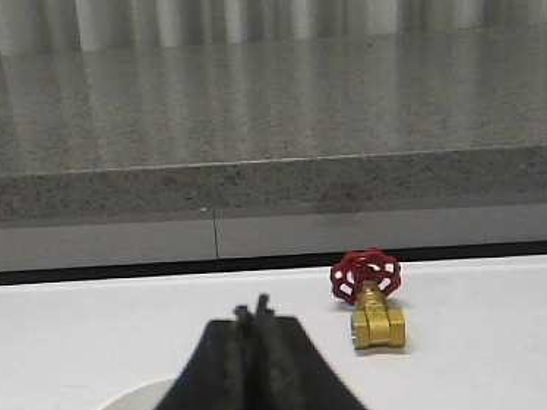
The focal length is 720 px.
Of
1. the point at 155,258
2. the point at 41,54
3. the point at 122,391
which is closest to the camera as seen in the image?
the point at 122,391

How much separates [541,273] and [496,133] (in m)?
0.12

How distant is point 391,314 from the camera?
0.48 metres

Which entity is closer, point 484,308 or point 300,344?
point 300,344

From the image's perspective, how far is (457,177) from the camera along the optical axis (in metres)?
0.57

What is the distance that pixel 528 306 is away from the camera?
52.9 centimetres

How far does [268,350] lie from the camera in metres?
0.11

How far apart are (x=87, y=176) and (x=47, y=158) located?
0.191ft

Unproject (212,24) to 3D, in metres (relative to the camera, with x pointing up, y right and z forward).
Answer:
(0.286, -0.096, 1.133)

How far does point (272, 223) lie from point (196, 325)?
0.378 feet

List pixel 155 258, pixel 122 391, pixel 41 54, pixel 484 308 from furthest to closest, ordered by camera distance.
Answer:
1. pixel 41 54
2. pixel 155 258
3. pixel 484 308
4. pixel 122 391

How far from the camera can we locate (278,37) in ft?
3.76

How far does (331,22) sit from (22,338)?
0.77 meters

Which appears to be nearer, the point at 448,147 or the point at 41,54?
the point at 448,147

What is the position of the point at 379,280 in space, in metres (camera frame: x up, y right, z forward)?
(-0.055, 0.078, 0.530)

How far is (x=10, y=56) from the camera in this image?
1.14 metres

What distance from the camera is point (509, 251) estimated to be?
2.010 ft

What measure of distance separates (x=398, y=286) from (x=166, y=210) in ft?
0.64

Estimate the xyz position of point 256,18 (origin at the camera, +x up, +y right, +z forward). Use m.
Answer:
(0.292, -0.026, 1.121)

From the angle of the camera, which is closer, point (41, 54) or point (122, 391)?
point (122, 391)

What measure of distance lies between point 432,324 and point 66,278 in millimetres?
308

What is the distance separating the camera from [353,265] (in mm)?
522

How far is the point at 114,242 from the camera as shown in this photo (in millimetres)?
603
